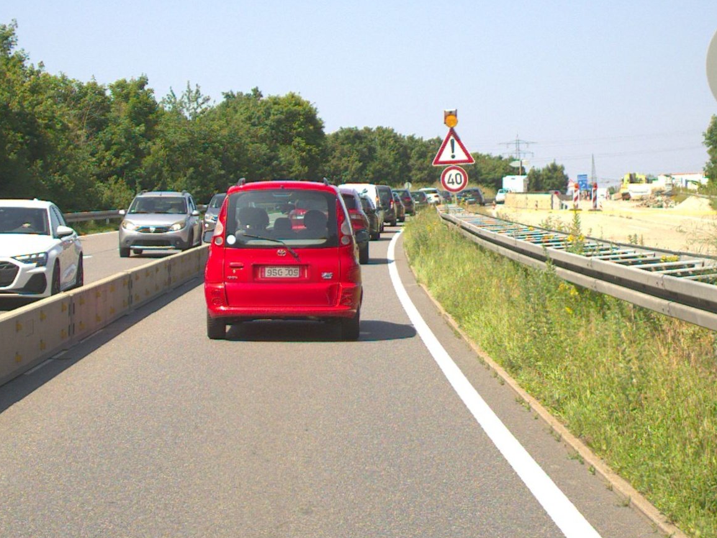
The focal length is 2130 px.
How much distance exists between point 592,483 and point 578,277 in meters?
9.96

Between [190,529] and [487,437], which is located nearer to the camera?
[190,529]

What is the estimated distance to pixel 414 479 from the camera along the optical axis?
37.8 ft

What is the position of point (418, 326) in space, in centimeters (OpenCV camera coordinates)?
(70, 66, 2466)

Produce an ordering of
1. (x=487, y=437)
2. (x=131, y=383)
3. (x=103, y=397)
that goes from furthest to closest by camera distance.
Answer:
(x=131, y=383) > (x=103, y=397) > (x=487, y=437)

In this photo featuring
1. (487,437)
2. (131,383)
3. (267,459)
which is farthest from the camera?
(131,383)

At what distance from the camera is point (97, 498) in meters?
10.8

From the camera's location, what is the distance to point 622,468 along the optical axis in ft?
37.5

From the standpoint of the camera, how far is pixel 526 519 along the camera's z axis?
33.5 ft

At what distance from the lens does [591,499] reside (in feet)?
35.9

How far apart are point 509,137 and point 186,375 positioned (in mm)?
41233

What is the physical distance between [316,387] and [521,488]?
5.74 metres

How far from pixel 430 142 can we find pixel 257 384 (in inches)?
1647

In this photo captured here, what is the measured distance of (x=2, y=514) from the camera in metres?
10.2

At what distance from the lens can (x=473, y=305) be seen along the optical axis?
2539 centimetres

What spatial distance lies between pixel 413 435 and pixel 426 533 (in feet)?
12.0

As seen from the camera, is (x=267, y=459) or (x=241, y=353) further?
(x=241, y=353)

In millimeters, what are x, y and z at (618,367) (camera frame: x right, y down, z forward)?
(1896, 712, 15575)

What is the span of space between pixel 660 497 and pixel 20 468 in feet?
11.9

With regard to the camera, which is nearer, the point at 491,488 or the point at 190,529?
the point at 190,529

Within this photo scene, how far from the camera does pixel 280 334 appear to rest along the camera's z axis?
22.9 m

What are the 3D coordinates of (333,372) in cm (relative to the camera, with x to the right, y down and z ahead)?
(-21, 88, 1838)

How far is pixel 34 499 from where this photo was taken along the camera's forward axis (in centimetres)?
1065
